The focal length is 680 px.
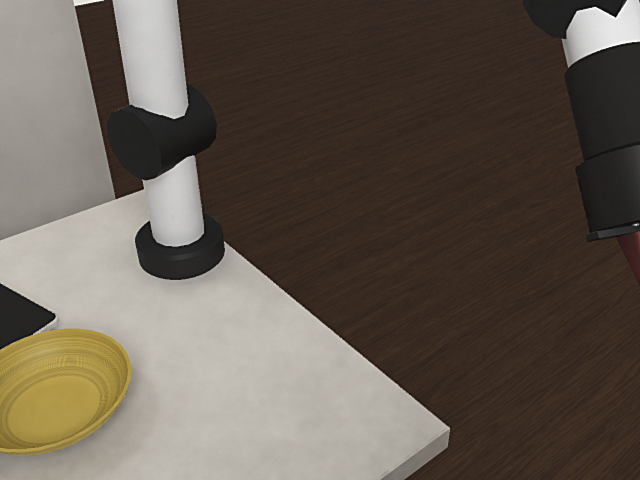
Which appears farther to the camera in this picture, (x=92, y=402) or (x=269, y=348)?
(x=269, y=348)

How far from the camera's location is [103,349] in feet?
2.154

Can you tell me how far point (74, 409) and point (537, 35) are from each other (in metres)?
4.192

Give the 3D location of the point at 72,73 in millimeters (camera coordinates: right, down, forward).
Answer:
(-376, -253, 1034)

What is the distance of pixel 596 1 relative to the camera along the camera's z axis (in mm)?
503

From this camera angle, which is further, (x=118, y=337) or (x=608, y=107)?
(x=118, y=337)

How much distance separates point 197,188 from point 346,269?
1541mm

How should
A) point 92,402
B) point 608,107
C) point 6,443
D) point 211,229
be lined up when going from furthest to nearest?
1. point 211,229
2. point 92,402
3. point 6,443
4. point 608,107

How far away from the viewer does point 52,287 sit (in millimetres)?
775

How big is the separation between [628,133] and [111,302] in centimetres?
54.2

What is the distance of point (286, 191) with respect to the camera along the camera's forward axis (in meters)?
2.706

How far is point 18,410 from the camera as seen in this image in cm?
62.1

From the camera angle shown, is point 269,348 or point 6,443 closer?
point 6,443

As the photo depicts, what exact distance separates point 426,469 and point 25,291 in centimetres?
114.8

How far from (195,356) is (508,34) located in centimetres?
405.5

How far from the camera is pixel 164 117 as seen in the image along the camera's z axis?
688mm

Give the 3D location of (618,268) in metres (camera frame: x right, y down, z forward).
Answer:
(0.993, 0.095, 2.266)

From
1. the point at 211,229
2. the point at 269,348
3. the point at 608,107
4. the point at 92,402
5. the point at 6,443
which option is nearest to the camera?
the point at 608,107

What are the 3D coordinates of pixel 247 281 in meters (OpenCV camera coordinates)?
(-0.083, 0.048, 0.780)

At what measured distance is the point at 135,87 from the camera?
2.208 ft

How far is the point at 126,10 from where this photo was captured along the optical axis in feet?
2.060

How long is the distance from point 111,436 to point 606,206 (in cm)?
45.1

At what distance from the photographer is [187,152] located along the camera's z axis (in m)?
0.718
